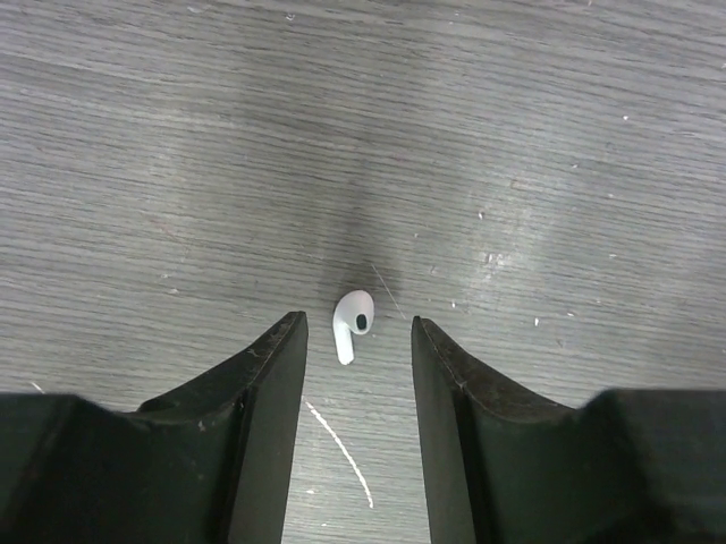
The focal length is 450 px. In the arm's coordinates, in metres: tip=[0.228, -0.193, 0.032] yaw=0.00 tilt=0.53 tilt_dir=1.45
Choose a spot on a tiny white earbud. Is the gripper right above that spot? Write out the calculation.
Tiny white earbud: pixel (354, 311)
Spot straight below the gripper: (354, 311)
Offset right in the picture ≈ 0.000 m
Offset up in the picture ≈ 0.000 m
Picture right, in the arm's axes = (cos(yaw), sin(yaw)) = (cos(0.00), sin(0.00)) = (1.000, 0.000)
Picture up, in the arm's axes = (-sin(yaw), cos(yaw)) = (0.000, 1.000)
Move = offset right × picture right + offset up × picture up = 0.000 × (1.000, 0.000) + 0.000 × (0.000, 1.000) = (0.000, 0.000) m
New position = tip + move = (0.228, -0.193) + (0.000, 0.000) = (0.228, -0.193) m
Length of the move = √(0.000² + 0.000²) = 0.000 m
Lined up (within 0.02 m)? 0.000 < 0.02, so yes
